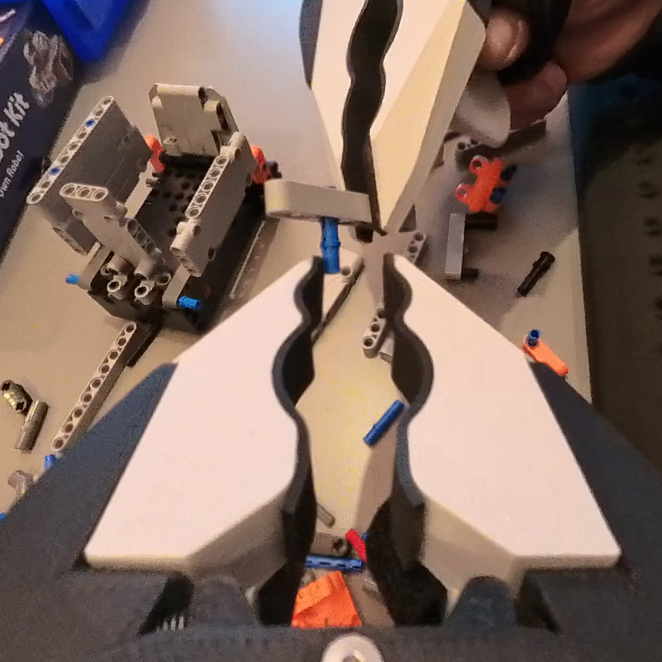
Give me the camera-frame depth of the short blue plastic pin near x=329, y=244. The short blue plastic pin near x=329, y=244 sits about 5.5 in away.
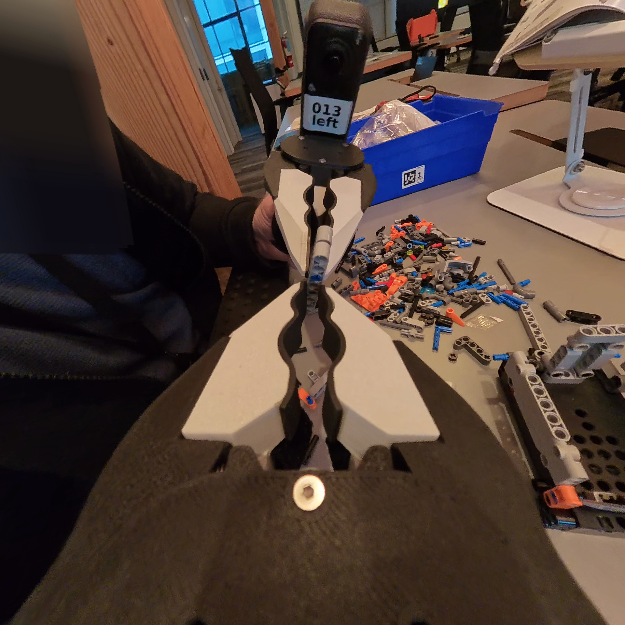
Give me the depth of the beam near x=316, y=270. The beam near x=316, y=270 sits about 5.2 in away.
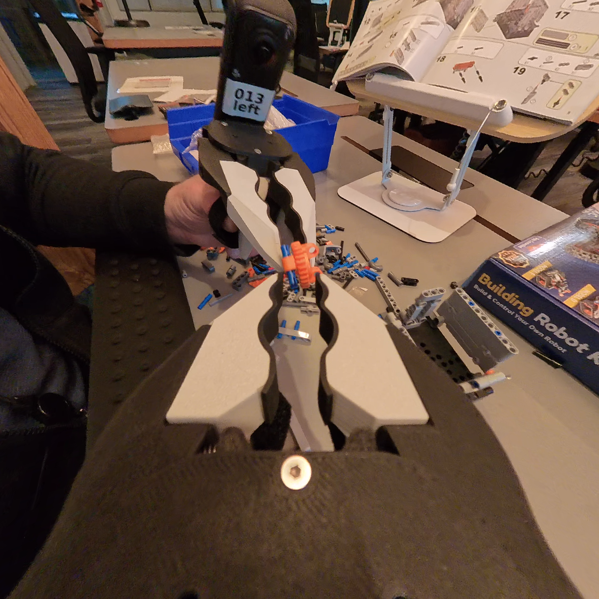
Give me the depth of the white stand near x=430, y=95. The white stand near x=430, y=95 sits about 12.9 in away.
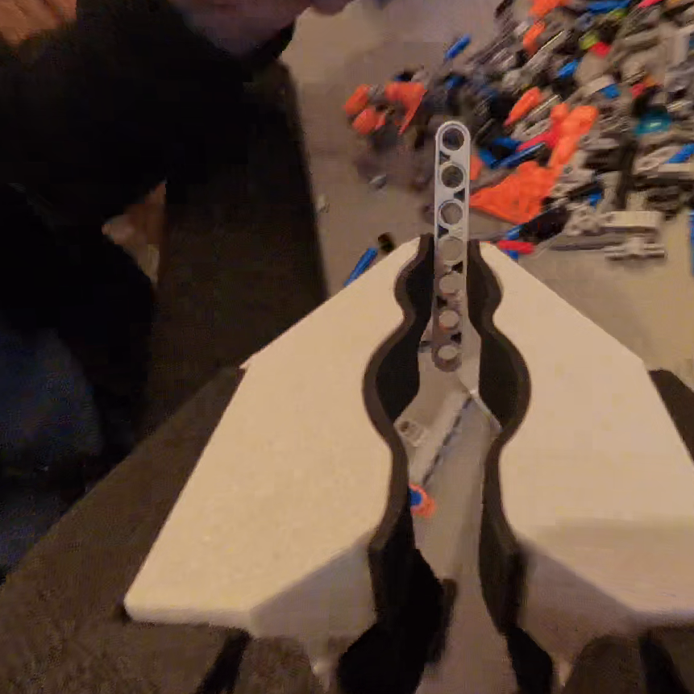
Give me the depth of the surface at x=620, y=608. The surface at x=620, y=608 sits about 2.4 in away.
